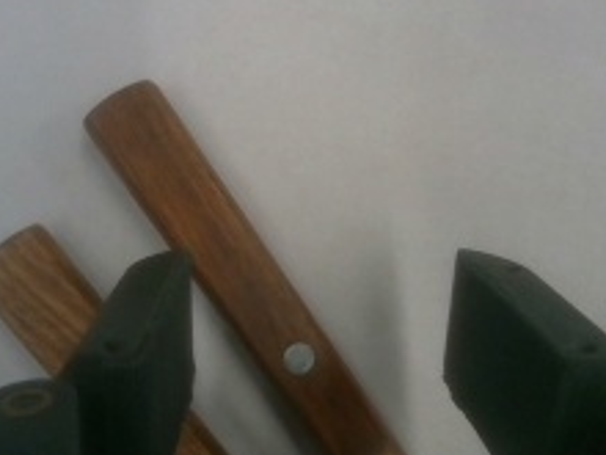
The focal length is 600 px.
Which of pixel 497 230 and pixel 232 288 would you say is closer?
pixel 232 288

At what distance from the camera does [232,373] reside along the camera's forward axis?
0.122 metres

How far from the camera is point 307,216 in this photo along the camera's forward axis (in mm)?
129

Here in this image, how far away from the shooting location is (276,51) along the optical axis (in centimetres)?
13.2

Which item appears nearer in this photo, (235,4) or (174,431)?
(174,431)

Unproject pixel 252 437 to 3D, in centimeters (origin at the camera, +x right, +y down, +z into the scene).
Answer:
(-1.1, 4.3, 12.1)

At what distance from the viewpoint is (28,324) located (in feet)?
0.354

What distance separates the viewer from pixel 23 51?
0.409 feet

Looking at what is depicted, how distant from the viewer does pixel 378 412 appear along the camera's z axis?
0.126 m

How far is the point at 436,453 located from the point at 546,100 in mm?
82

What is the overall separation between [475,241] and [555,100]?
0.038 meters

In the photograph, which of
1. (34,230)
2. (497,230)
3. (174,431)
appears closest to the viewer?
(174,431)

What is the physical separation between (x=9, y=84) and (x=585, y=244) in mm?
130

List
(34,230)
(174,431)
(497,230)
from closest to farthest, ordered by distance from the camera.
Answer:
(174,431) → (34,230) → (497,230)

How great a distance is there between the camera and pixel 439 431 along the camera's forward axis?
0.417 feet

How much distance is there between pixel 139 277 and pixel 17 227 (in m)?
0.049

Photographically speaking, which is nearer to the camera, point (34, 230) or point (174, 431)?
point (174, 431)

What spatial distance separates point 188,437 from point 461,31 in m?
0.105

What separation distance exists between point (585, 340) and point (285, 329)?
56 mm

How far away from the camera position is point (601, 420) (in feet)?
0.229

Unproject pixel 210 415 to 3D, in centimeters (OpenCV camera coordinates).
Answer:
(-1.9, 3.8, 12.0)

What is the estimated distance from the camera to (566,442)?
7.1 cm

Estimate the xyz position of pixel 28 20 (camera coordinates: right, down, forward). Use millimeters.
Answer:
(-59, -44, 126)
